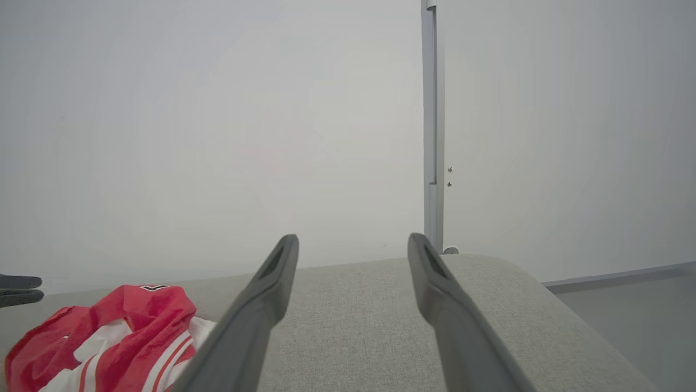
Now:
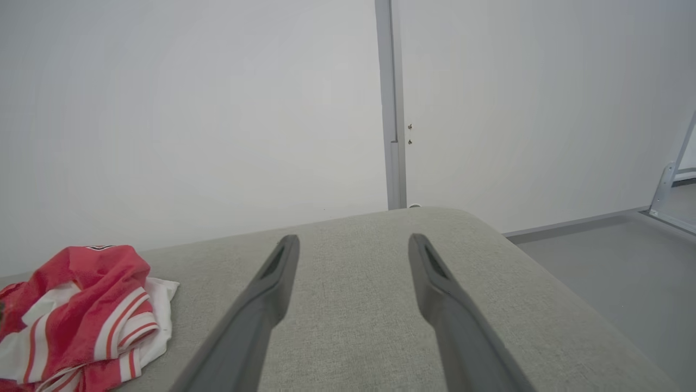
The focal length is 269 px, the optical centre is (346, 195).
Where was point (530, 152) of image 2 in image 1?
[578, 198]
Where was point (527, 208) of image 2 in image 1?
[574, 257]
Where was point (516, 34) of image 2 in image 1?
[563, 79]
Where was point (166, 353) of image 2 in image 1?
out of view
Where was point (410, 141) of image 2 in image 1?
[449, 184]
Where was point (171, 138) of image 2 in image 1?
[219, 173]
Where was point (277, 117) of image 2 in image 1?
[319, 157]
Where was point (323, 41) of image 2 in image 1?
[369, 87]
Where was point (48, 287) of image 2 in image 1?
[100, 323]
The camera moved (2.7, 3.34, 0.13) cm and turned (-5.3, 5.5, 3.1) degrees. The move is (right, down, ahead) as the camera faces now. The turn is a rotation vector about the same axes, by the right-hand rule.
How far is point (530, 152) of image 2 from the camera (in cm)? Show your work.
In image 1: (578, 198)
Lens distortion: small
Corrected for the turn = (578, 198) rotated by (5.3, -5.5, -3.1) degrees = (537, 163)
Disparity in y = 163 - 152 = 11 px
Pixels from centre = 163 - 195 = -32 px
Depth = (focal length * move down - pixels from centre * move ahead) / disparity = (269 * 3.34 - (-32) * 0.13) / 11 = (898.46 - (-4.16)) / 11 = 902.62 / 11 = 82.1 cm
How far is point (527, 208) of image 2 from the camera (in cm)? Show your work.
In image 1: (574, 257)
Lens distortion: small
Corrected for the turn = (574, 257) rotated by (5.3, -5.5, -3.1) degrees = (532, 217)
Disparity in y = 217 - 208 = 9 px, too small to triangulate
Estimated depth: about 88.8 cm
